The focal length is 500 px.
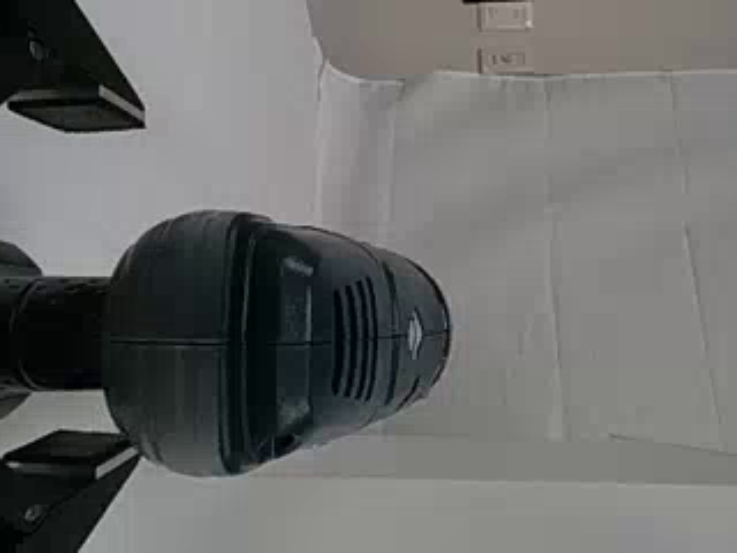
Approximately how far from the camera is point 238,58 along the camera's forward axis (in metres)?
0.499

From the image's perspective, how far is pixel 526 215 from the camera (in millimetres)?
869

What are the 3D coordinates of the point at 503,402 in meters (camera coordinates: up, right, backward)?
(-0.201, 0.216, -0.793)

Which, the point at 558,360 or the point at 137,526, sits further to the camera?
the point at 558,360

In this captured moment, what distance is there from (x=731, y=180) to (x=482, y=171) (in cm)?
42.6

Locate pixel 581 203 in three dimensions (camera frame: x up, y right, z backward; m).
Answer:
(0.127, 0.372, -0.867)

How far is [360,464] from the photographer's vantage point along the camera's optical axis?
0.922 ft

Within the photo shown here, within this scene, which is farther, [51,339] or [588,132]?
[588,132]

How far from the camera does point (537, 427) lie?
0.780 m

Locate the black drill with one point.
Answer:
(272, 344)

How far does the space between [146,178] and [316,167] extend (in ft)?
1.972

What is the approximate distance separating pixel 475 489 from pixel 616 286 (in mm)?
708

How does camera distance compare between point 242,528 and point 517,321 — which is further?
point 517,321

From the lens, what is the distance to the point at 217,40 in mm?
445

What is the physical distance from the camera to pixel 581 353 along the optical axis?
2.633 feet

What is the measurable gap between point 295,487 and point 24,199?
0.177 metres

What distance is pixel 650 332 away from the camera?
2.633 ft

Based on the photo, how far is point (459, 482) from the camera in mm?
225
